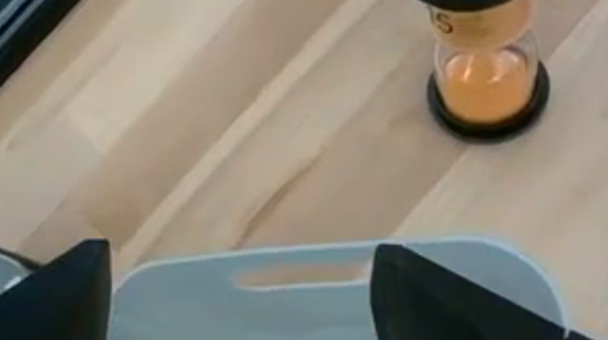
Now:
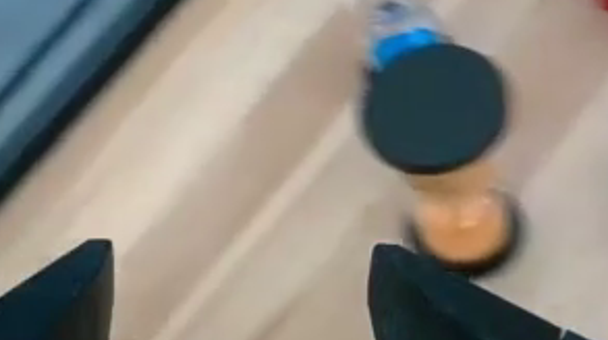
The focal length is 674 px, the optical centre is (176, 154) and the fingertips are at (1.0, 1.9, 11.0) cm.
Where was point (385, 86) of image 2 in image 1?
out of view
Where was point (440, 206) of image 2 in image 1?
[466, 56]
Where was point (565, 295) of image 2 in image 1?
[585, 159]
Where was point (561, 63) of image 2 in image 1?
out of view
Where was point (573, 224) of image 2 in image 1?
[601, 88]
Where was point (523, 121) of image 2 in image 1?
out of view
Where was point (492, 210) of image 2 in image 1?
[519, 69]
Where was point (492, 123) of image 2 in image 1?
out of view
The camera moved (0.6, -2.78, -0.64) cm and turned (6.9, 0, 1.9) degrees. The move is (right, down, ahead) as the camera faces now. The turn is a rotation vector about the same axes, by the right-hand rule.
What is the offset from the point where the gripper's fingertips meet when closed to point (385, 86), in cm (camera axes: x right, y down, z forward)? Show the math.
Match in image 1: out of view, so can't triangulate
Depth by eye: about 22.3 cm
Right of the camera = (x - centre x) * depth / focal length = (385 - 176) * 22.3 / 674 = 6.9 cm
Down from the camera = (y - centre y) * depth / focal length = (86 - 154) * 22.3 / 674 = -2.2 cm
From the fingertips = (right, down, depth) - fingertips = (6.9, -2.2, 22.3) - (1.0, 1.9, 11.0) = (5.9, -4.1, 11.3) cm
Between the fingers? no
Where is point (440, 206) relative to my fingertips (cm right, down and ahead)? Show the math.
Match in image 1: (466, 56)
Lens distortion: small
Without the rotation = (466, 56) rotated by (-6.9, 0, -1.9) degrees = (461, 128)
Disparity in y = 128 - 206 = -78 px
Pixels from centre = 128 - 154 = -26 px
Depth = (focal length * move down - pixels from centre * move ahead) / disparity = (674 * (-2.78) - (-26) * (-0.64)) / (-78) = (-1873.72 - 16.64) / (-78) = -1890.36 / (-78) = 24.2 cm
Right of the camera = (x - centre x) * depth / focal length = (440 - 176) * 24.2 / 674 = 9.5 cm
Down from the camera = (y - centre y) * depth / focal length = (206 - 154) * 24.2 / 674 = 1.9 cm
From the fingertips = (right, down, depth) - fingertips = (9.5, 1.9, 24.2) - (1.0, 1.9, 11.0) = (8.5, 0.0, 13.2) cm
Between the fingers? no
